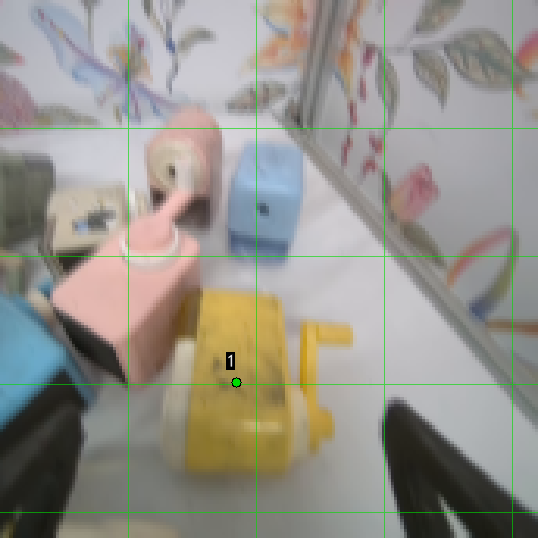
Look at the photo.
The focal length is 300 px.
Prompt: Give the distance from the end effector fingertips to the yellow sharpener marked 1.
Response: Looks like 4.9 centimetres.

